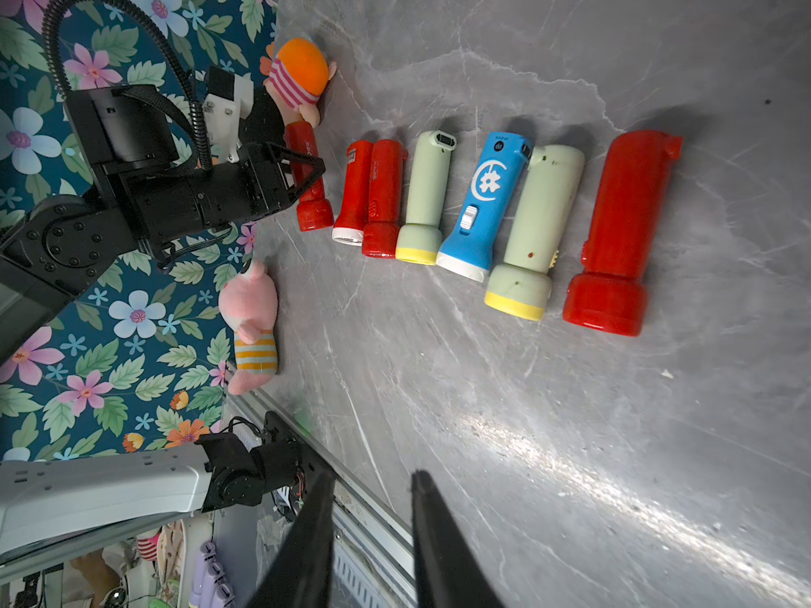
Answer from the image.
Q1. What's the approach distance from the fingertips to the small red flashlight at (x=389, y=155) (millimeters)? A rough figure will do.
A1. 334 mm in the pointing direction.

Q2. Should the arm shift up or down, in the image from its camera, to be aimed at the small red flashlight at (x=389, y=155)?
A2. Go up.

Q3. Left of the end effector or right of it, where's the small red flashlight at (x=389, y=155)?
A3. Should be right.

